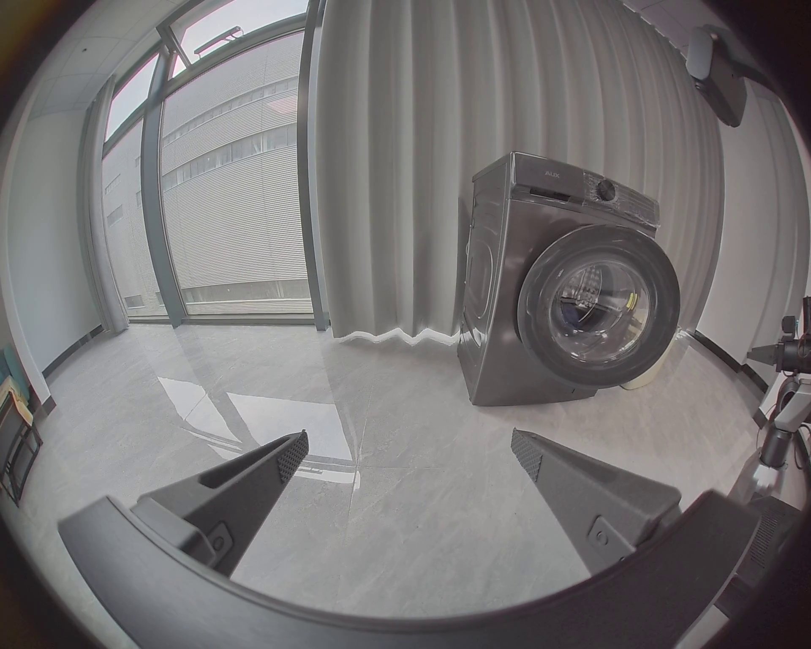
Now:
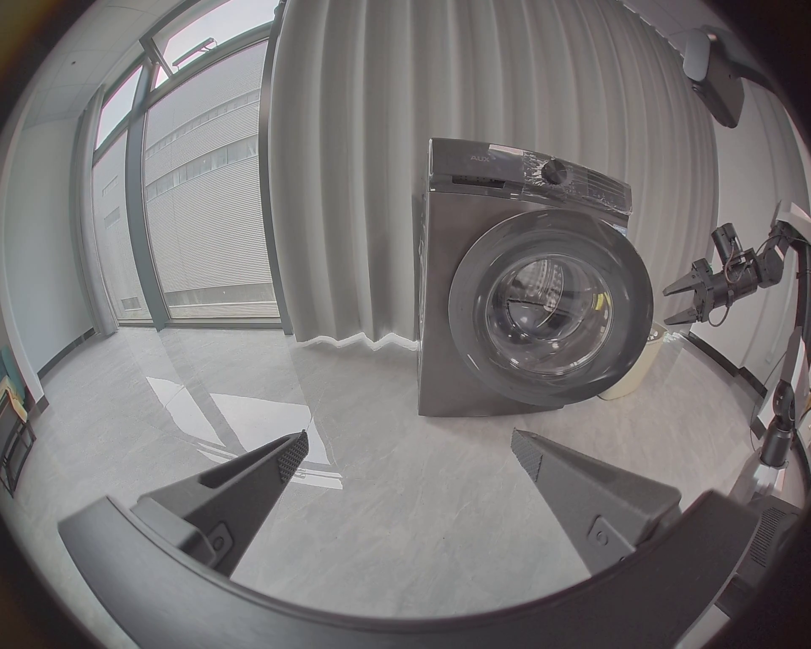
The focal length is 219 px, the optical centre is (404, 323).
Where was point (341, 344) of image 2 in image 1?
[378, 340]
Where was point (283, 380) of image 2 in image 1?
[326, 376]
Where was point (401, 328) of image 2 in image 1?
[438, 323]
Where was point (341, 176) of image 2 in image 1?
[386, 173]
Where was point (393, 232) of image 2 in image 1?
[436, 230]
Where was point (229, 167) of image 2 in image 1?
[260, 159]
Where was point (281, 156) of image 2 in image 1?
[325, 149]
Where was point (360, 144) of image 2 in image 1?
[408, 142]
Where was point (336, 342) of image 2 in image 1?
[373, 338]
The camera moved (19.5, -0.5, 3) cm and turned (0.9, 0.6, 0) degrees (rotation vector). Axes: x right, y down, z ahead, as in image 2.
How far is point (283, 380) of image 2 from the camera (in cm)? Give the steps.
In image 1: (326, 376)
Lens distortion: too large to triangulate
Estimated depth ≈ 91.4 cm
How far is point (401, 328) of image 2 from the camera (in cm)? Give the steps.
In image 1: (438, 323)
Lens distortion: small
With the camera's turn undone = (438, 323) rotated by (-0.9, -0.6, 0) degrees = (436, 326)
Disparity in x = 436 - 401 = 35 px
Pixels from centre = 436 - 404 = 32 px
Depth = (focal length * move right - pixels from centre * move ahead) / disparity = (219 * 19.5 - 32 * 3) / 35 = (4270.5 - 96) / 35 = 4174.5 / 35 = 119.3 cm
